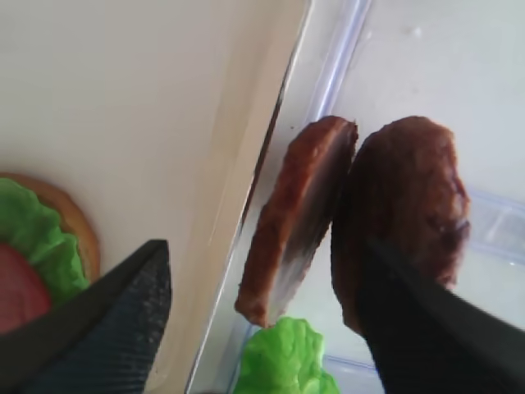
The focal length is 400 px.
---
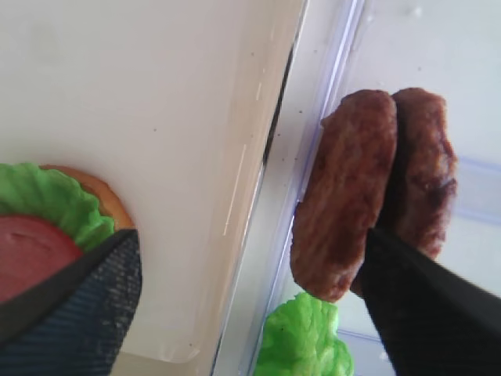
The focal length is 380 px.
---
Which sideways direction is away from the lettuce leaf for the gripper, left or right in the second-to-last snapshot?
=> Right.
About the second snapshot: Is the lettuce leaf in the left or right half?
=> Left.
